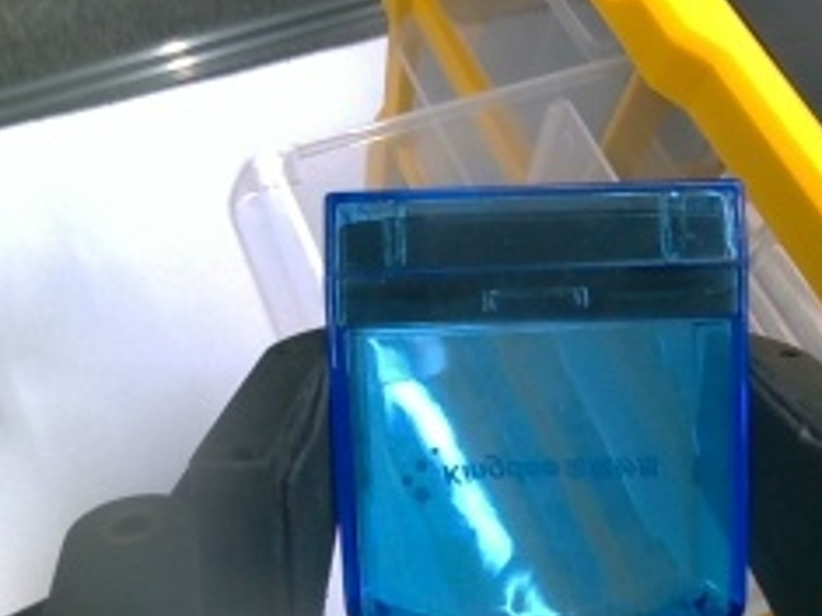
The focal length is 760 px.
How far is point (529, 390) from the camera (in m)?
0.085
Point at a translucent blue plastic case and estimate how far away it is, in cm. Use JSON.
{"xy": [536, 306], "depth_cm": 8.5}
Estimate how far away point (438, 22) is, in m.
0.276
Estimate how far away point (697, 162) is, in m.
0.186
